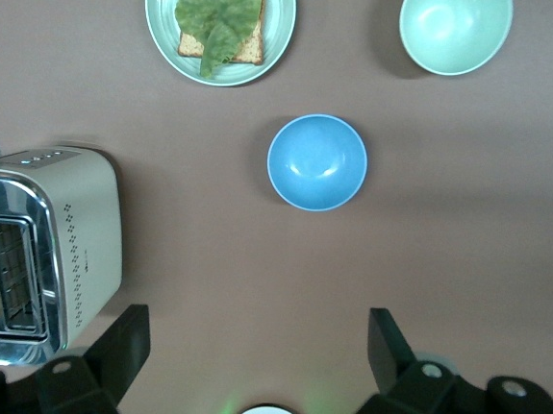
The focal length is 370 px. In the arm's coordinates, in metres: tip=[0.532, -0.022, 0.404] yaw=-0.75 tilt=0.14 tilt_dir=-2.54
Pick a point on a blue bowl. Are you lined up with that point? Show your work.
Blue bowl: pixel (316, 157)
Going straight down, the gripper lands at: (283, 170)
Offset right in the image ≈ 0.049 m
Offset up in the image ≈ 0.016 m
Image right, in the arm's axes = (cos(yaw), sin(yaw)) = (cos(-0.75), sin(-0.75)) = (0.732, -0.682)
Image up, in the arm's axes = (-sin(yaw), cos(yaw)) = (0.682, 0.732)
Move = offset right × image right + offset up × image up = 0.049 × (0.732, -0.682) + 0.016 × (0.682, 0.732) = (0.047, -0.022) m
New position = tip + move = (0.532, -0.022) + (0.047, -0.022) = (0.579, -0.044) m
Distance to move = √(0.047² + (-0.022)²) = 0.052 m
Lined up (within 0.02 m)? 0.052 ≥ 0.02, so no
